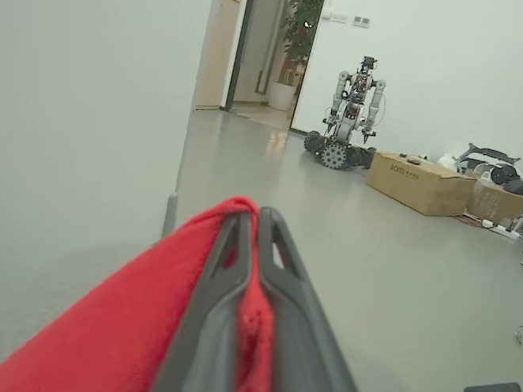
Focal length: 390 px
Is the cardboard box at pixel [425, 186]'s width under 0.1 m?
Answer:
No.
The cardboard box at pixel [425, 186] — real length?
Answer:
Around 0.65 m.
